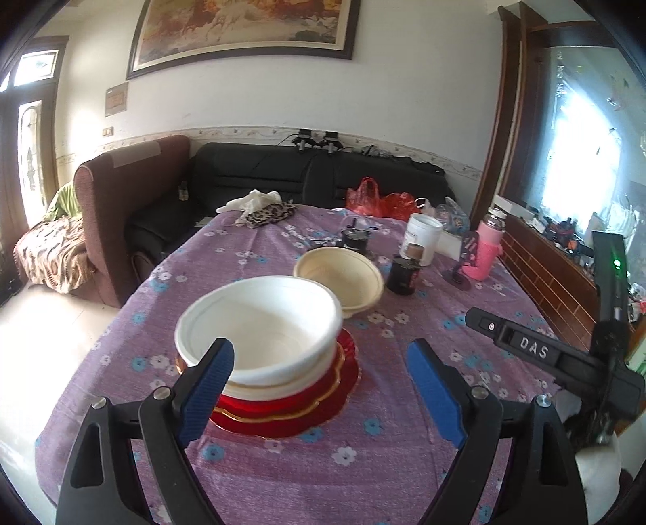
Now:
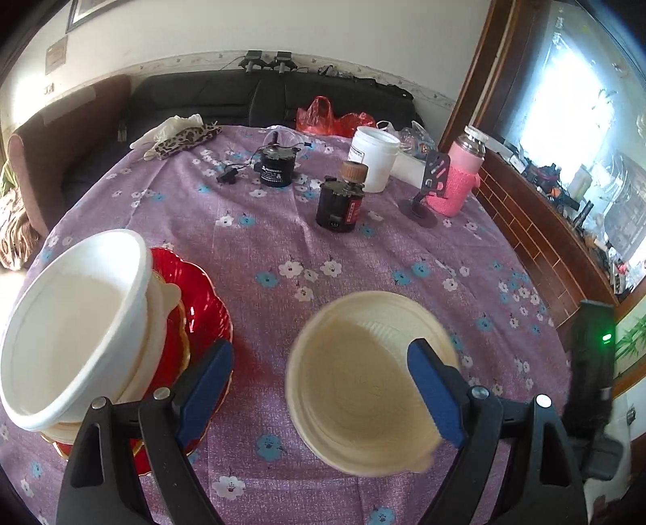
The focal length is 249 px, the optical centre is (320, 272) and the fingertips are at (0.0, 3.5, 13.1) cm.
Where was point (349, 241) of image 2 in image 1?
[411, 301]
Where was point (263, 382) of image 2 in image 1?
[367, 384]
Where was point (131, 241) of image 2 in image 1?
[318, 289]
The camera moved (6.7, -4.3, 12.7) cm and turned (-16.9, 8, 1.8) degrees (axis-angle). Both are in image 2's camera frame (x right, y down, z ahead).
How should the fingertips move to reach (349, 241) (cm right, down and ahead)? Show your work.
Same point in image 1: (411, 301)
Lens distortion: too large to triangulate
Depth by eye: about 33.2 cm
Right of the camera: about 3.9 cm
Down from the camera: about -4.3 cm
From the fingertips = (right, down, depth) - fingertips = (3.9, -4.3, 33.2) - (0.0, 3.5, 13.1) = (3.9, -7.8, 20.1) cm
Is that point where the fingertips would close? no
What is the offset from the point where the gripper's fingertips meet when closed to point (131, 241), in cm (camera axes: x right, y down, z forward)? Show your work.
Same point in image 1: (318, 289)
Lens distortion: too large to triangulate
Depth by eye: about 11.4 cm
Right of the camera: about -11.2 cm
Down from the camera: about -1.9 cm
From the fingertips = (right, down, depth) - fingertips = (-11.2, -1.9, 11.4) - (0.0, 3.5, 13.1) = (-11.2, -5.4, -1.7) cm
Is that point where the fingertips would close? no
